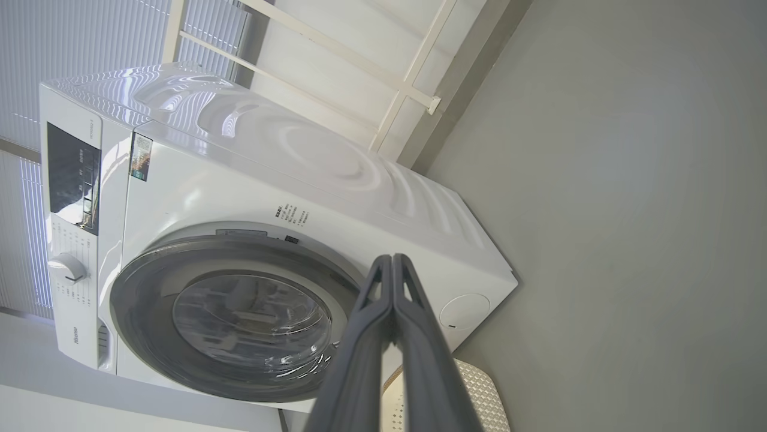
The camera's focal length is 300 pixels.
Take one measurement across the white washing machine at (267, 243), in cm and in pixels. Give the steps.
True size ≈ 60.6 cm
Edge pixels: (240, 399), (291, 113)
Size in the image = √((291 - 240)² + (399 - 113)²) = 291 px
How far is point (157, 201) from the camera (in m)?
0.403
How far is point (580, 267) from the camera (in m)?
0.476
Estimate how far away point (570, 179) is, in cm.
55.9
